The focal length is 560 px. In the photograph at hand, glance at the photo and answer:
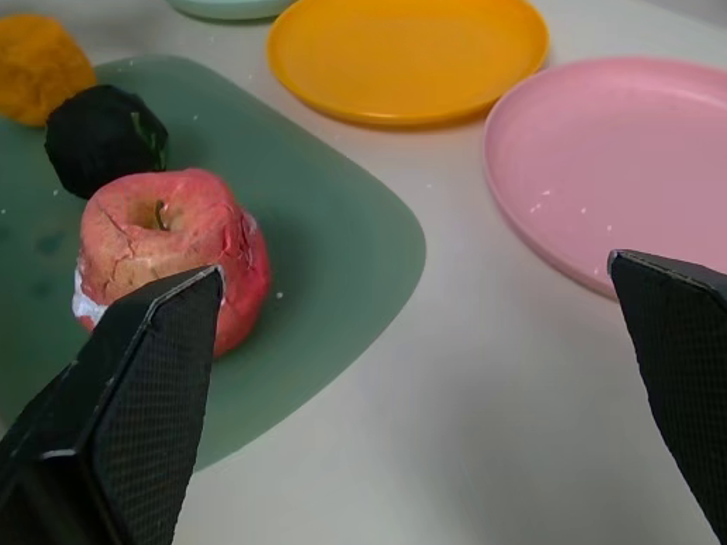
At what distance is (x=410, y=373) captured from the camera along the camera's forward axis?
238 millimetres

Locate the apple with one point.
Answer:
(164, 271)

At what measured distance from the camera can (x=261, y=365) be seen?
0.24 m

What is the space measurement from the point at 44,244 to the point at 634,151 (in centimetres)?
32.9

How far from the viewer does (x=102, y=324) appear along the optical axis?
0.07 meters

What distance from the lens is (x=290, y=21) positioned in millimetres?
423

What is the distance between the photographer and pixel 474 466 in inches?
8.36

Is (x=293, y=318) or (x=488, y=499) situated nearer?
(x=488, y=499)

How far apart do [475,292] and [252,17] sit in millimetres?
312

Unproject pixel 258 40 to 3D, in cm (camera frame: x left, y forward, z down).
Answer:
(8.2, 42.3, -18.1)

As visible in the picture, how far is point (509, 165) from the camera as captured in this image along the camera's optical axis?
0.31 m

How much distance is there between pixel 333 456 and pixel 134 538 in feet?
0.52

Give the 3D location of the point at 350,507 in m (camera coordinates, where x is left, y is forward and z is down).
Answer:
(0.005, 0.205, 0.085)

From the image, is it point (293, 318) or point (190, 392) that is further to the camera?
point (293, 318)

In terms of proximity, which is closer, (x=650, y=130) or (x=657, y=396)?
(x=657, y=396)

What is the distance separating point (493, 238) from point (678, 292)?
0.20 m

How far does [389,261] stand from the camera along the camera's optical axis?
27.6 cm

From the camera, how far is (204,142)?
34.0cm
